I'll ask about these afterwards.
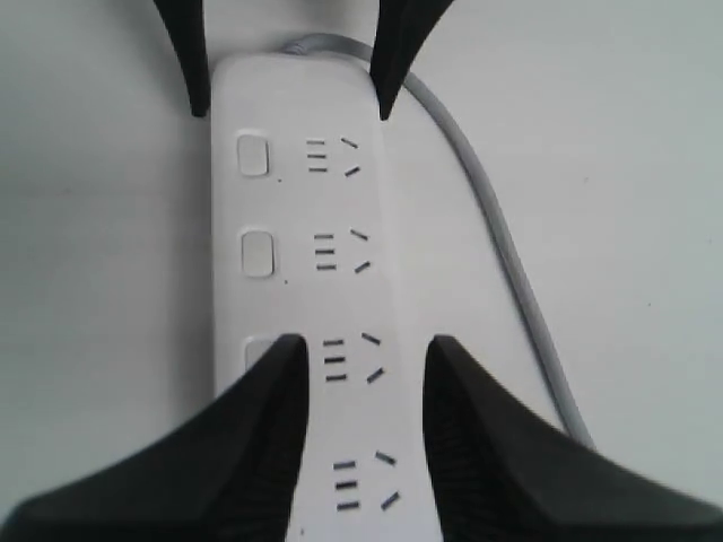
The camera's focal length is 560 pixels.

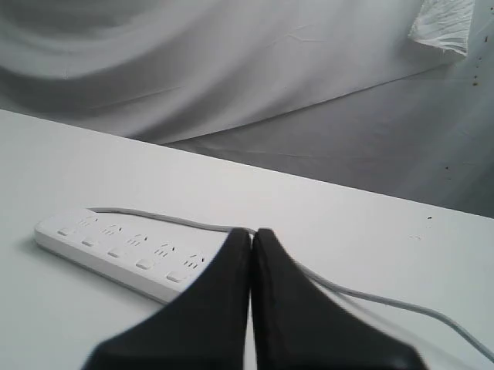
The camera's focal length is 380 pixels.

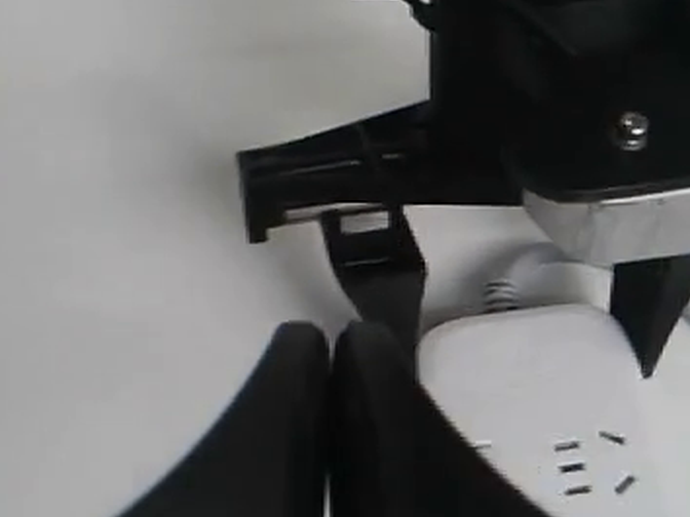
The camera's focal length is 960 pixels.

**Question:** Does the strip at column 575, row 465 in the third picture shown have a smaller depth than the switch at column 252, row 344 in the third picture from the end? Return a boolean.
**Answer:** False

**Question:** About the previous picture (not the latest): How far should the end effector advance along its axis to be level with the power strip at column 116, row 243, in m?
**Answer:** Roughly 0.293 m

